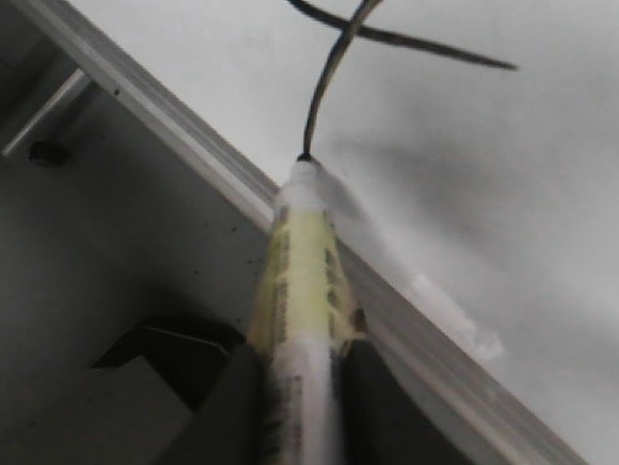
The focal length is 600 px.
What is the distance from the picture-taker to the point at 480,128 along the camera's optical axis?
0.469ft

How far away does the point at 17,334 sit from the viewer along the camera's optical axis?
1118 millimetres

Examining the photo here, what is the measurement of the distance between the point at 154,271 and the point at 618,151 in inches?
40.83

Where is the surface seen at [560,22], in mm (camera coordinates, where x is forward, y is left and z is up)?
(120, -50, 41)

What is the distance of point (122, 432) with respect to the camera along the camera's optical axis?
28.12 inches

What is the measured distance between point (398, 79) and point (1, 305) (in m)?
1.16

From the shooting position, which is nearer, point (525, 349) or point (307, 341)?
point (307, 341)

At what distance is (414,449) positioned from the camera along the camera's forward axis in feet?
0.26

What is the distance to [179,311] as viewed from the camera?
1.08 metres

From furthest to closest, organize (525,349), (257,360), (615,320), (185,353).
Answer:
(185,353)
(525,349)
(615,320)
(257,360)

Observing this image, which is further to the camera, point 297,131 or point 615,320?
point 297,131

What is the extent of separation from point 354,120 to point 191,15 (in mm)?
65

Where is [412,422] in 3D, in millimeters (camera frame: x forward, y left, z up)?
(86, -14, -27)

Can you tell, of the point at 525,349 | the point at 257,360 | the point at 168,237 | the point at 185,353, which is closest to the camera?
the point at 257,360

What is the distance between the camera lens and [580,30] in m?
0.12

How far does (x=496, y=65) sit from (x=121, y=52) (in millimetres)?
144

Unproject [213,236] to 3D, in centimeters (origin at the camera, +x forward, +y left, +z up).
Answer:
(108.8, 17.3, -0.7)

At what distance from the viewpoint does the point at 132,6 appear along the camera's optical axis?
0.20 m

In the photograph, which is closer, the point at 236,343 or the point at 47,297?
the point at 236,343

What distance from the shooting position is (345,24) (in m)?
0.15

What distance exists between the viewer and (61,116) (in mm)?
1178

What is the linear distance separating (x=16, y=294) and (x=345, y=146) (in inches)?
44.12

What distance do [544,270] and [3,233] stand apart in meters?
1.20
